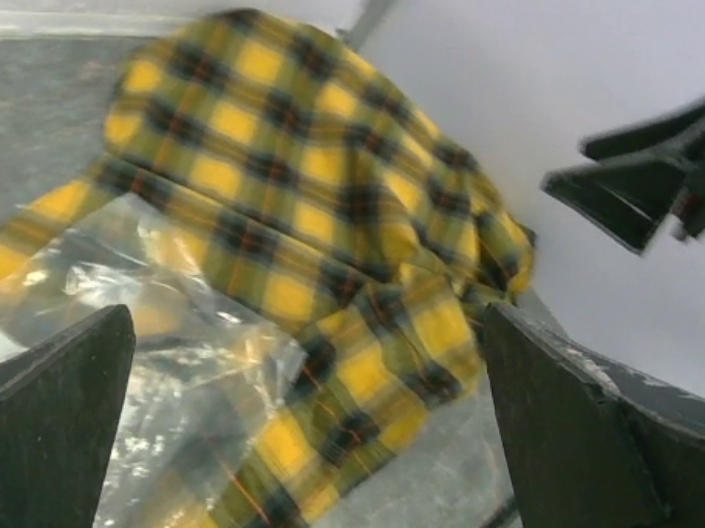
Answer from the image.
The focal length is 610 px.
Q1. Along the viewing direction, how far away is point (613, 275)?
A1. 86.7 cm

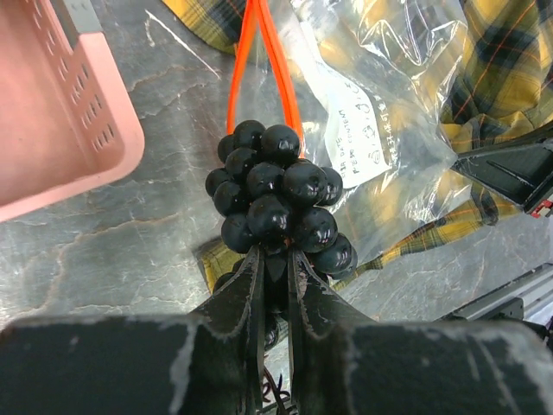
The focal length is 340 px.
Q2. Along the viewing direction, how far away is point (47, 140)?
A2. 20.7 cm

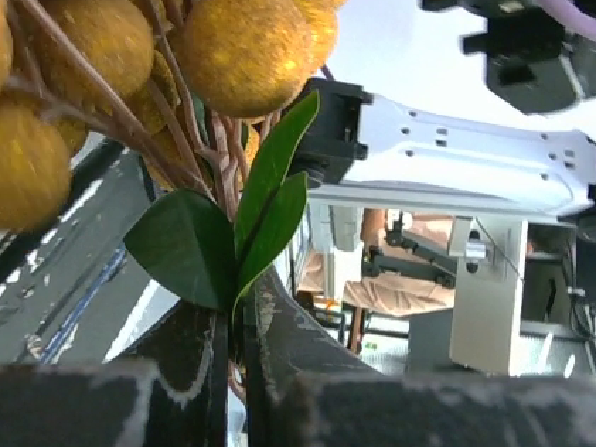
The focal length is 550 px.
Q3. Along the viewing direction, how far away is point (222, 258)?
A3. 10.9 cm

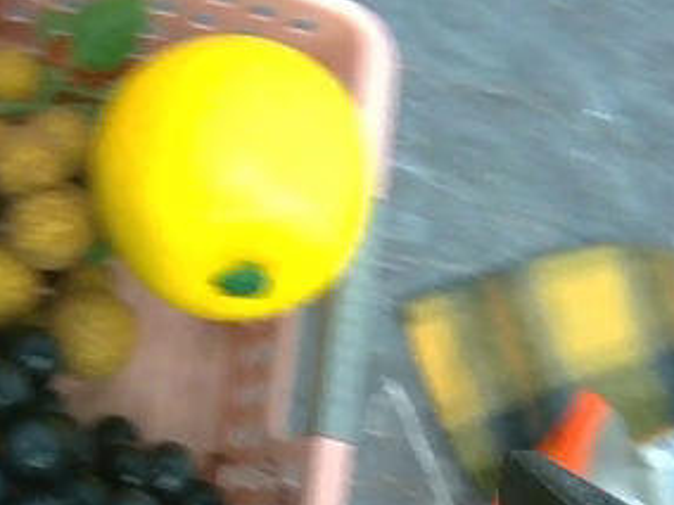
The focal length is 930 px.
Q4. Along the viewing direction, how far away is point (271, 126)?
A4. 24.6 cm

